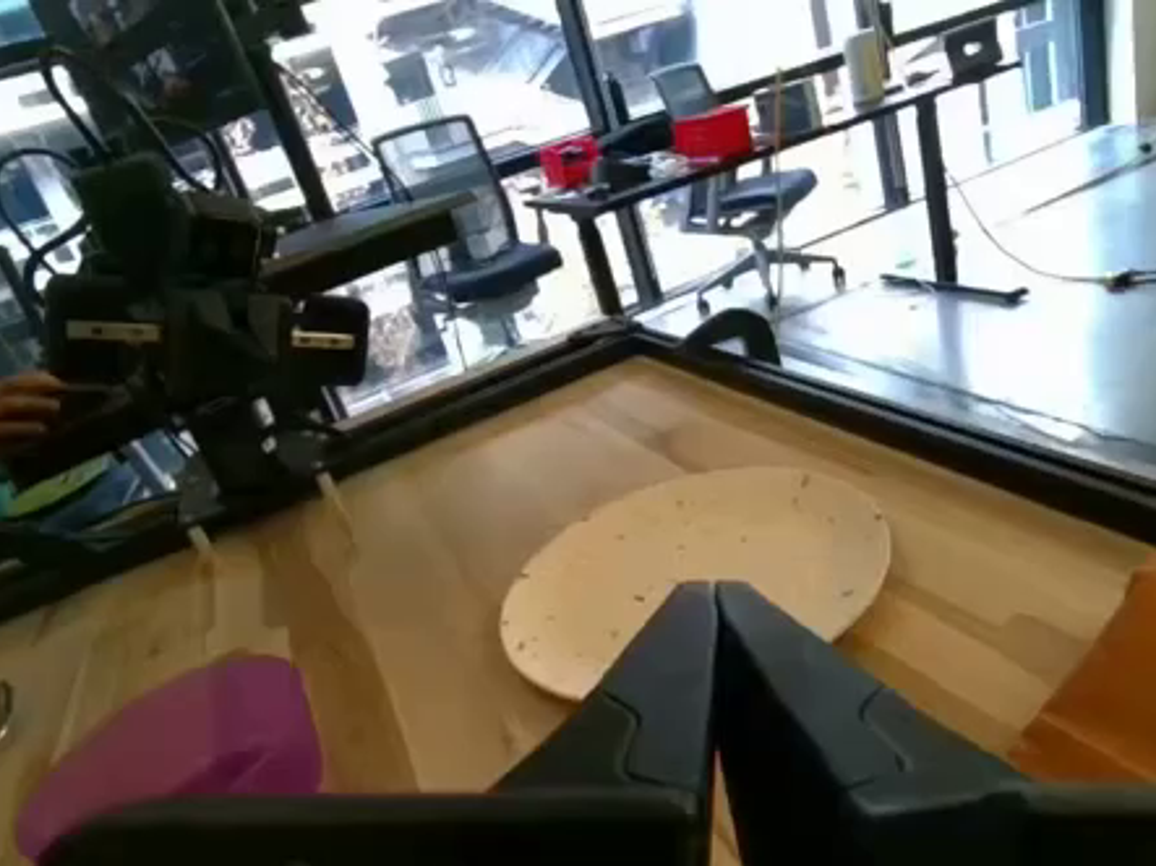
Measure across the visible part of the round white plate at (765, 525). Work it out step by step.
Actual span ≈ 21.1 cm
Opposite edges: (502, 617), (889, 528)
Apparent span = √((889 - 502)² + (617 - 528)²) = 397 px
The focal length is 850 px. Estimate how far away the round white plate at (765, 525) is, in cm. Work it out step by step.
Depth = focal length · actual span / apparent span = 850 · 21.1 / 397 = 45.2 cm
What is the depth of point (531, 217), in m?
3.746
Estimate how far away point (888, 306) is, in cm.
387.9
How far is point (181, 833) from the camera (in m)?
0.035
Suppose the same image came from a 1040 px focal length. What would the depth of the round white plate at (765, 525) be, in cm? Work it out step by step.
Depth = focal length · actual span / apparent span = 1040 · 21.1 / 397 = 55.3 cm
